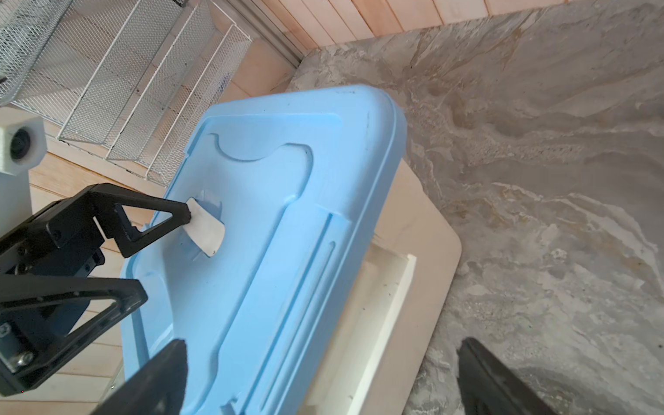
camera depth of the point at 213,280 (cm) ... 19.4
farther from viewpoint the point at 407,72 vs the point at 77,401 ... point at 77,401
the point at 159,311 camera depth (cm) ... 23.5
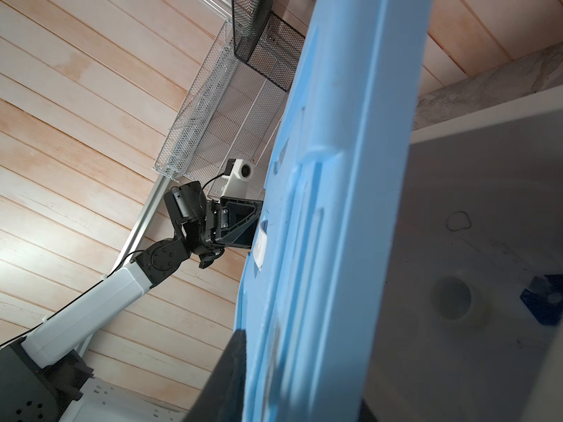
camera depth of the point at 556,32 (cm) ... 29.0
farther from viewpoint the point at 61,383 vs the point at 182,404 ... point at 182,404
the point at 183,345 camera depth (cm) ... 72.4
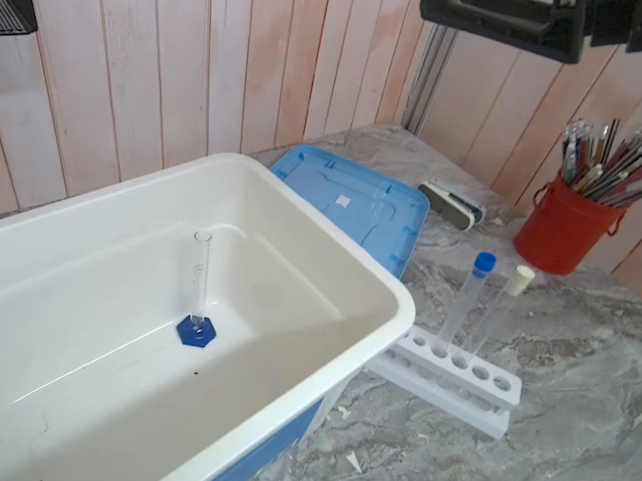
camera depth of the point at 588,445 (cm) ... 50.5
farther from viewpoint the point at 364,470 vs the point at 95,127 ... point at 95,127
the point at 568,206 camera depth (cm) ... 66.7
